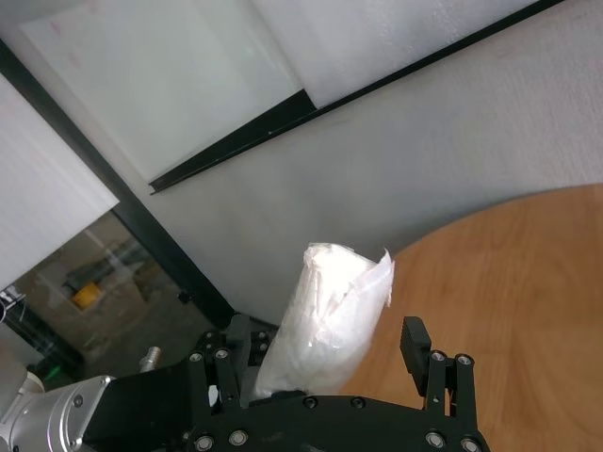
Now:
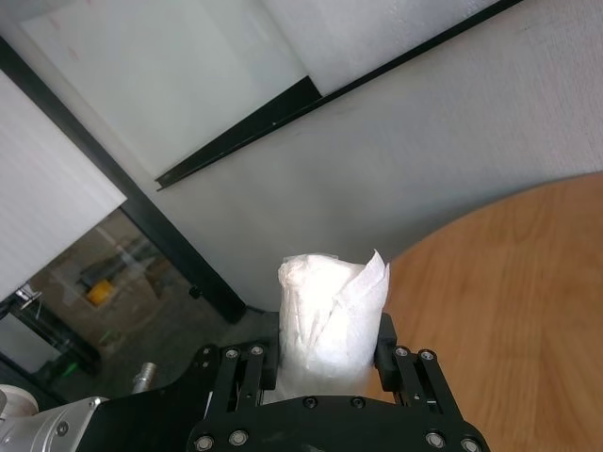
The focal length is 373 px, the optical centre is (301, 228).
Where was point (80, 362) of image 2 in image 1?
[63, 366]
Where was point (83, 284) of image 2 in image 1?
[69, 287]
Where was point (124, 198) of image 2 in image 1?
[117, 201]
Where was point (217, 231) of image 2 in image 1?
[208, 236]
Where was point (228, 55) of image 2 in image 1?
[227, 66]
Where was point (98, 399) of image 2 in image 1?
[108, 378]
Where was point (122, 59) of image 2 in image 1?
[122, 65]
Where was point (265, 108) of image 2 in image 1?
[261, 118]
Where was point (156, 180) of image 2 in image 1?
[150, 184]
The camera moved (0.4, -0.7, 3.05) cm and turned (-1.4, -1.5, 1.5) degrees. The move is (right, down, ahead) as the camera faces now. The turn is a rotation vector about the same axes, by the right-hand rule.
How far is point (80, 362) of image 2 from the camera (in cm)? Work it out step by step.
Same point in image 1: (63, 366)
Lens distortion: small
Without the rotation = (63, 366) rotated by (1.4, 1.5, -1.5) degrees = (82, 360)
Parallax in x = 82 − 80 = 2 px, too small to triangulate
Estimated depth ≈ 318.3 cm
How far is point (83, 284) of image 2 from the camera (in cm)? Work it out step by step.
Same point in image 1: (69, 287)
Lens distortion: small
Without the rotation = (69, 287) rotated by (1.4, 1.5, -1.5) degrees = (85, 283)
Parallax in x = 85 − 83 = 2 px, too small to triangulate
Estimated depth ≈ 355.7 cm
